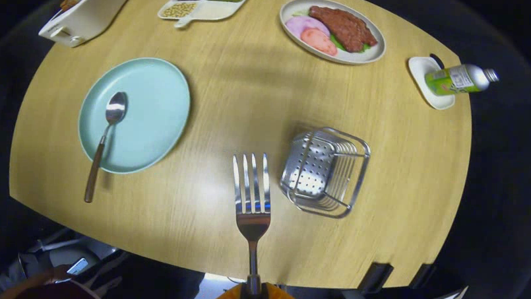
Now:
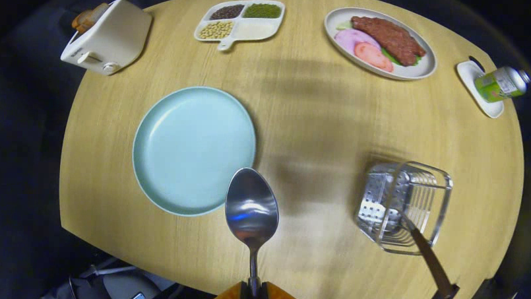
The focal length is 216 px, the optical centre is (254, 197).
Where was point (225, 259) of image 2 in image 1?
[155, 221]
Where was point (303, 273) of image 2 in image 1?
[230, 237]
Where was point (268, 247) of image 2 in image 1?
[196, 209]
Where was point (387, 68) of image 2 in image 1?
[330, 52]
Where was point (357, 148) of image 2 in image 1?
[286, 119]
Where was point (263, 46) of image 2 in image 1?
[217, 26]
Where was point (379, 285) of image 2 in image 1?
[306, 253]
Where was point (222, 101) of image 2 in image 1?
[167, 71]
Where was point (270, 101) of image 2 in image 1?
[211, 74]
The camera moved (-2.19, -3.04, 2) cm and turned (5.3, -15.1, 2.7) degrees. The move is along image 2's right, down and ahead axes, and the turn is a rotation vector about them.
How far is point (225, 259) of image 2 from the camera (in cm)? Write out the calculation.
Match in image 1: (155, 221)
Lens distortion: too large to triangulate
Estimated depth ≈ 31.8 cm
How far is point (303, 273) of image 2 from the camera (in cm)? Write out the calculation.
Match in image 1: (230, 237)
Lens distortion: too large to triangulate
Estimated depth ≈ 29.4 cm
